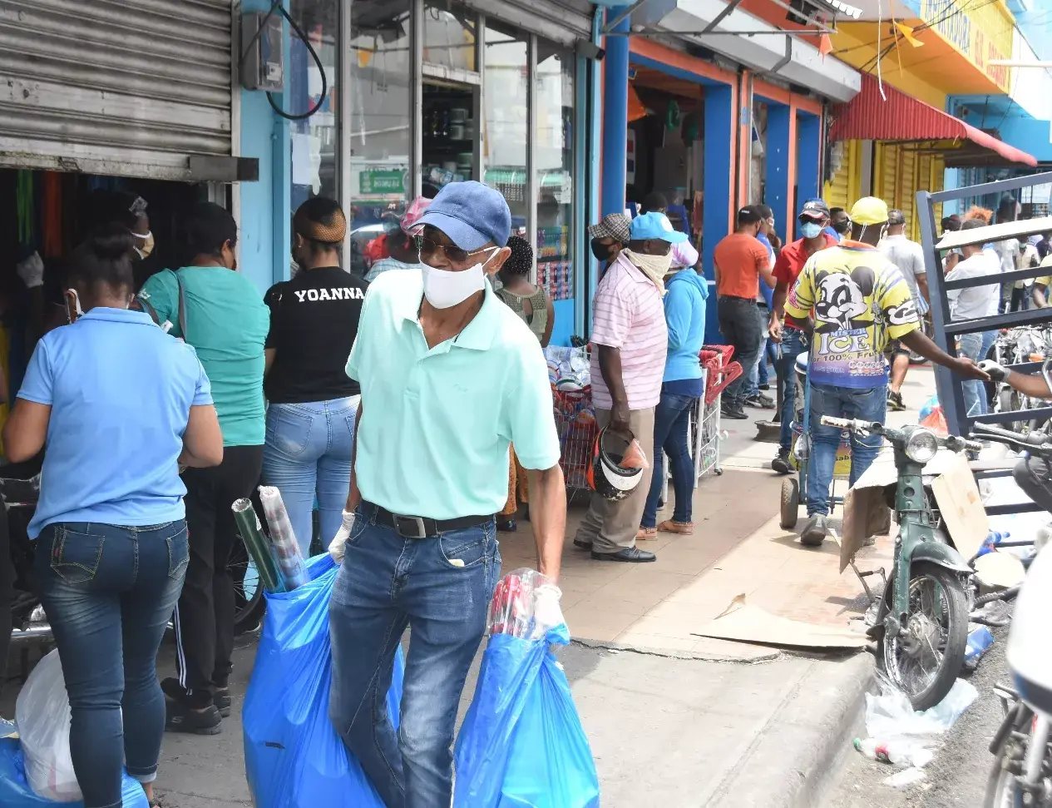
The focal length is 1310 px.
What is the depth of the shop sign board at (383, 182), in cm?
782.0
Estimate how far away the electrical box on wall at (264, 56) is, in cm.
610.2
